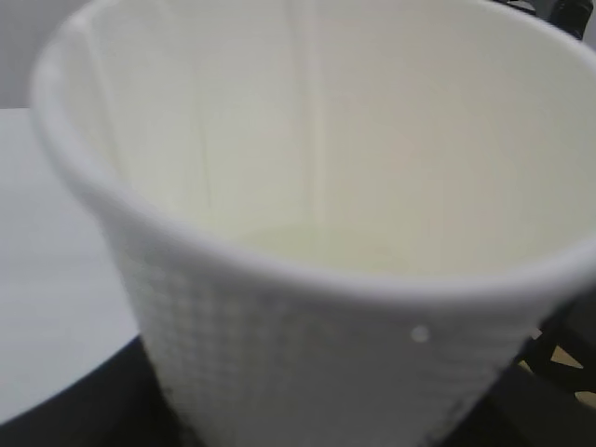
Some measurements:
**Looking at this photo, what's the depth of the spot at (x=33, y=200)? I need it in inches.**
17.9 in

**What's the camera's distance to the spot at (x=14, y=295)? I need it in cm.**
35.9 cm

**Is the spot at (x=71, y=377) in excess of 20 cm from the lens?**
yes

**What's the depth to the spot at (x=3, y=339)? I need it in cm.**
32.8 cm

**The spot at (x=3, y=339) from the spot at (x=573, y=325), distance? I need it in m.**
0.416 m

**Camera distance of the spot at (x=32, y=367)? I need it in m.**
0.312 m

